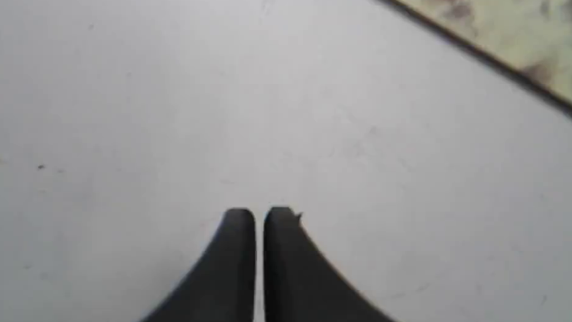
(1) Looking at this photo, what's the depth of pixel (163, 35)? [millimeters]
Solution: 158 millimeters
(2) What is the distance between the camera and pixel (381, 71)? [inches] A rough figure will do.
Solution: 7 inches
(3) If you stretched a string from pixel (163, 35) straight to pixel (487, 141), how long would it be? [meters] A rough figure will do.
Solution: 0.12 meters
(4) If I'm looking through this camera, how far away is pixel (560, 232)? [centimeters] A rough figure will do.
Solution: 22 centimeters
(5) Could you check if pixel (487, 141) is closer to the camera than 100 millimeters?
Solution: No
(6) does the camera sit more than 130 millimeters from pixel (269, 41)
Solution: Yes
